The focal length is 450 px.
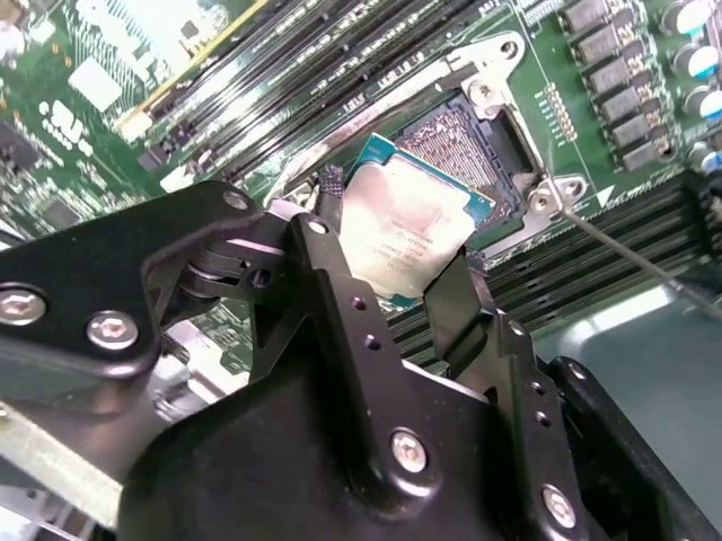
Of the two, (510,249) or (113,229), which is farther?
(510,249)

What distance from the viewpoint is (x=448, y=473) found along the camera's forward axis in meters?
0.070

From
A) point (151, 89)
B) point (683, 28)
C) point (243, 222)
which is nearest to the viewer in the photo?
point (243, 222)

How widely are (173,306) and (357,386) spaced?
50mm

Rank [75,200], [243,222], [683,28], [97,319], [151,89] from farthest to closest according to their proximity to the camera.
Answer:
[75,200] > [151,89] > [683,28] > [243,222] > [97,319]

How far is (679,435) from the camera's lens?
0.147m

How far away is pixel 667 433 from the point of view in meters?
0.149

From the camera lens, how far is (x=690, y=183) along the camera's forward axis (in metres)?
0.151

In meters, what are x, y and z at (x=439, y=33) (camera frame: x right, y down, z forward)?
(0.024, -0.071, 0.133)

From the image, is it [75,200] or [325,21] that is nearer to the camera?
[325,21]

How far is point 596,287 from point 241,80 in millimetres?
158

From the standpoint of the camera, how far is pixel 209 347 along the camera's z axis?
15.2cm

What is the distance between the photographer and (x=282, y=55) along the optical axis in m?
0.136

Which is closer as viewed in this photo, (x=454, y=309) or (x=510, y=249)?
(x=454, y=309)

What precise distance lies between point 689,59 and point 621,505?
0.125m

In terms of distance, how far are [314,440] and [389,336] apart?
0.025 m

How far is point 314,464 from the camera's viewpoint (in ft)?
0.202

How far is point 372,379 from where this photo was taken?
0.070 metres

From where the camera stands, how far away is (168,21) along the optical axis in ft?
0.442

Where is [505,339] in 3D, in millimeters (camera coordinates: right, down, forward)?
(37, 18, 112)

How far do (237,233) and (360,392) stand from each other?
50 mm

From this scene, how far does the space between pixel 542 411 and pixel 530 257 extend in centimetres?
10.2

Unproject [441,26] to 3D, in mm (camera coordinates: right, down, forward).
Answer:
(25, -72, 132)
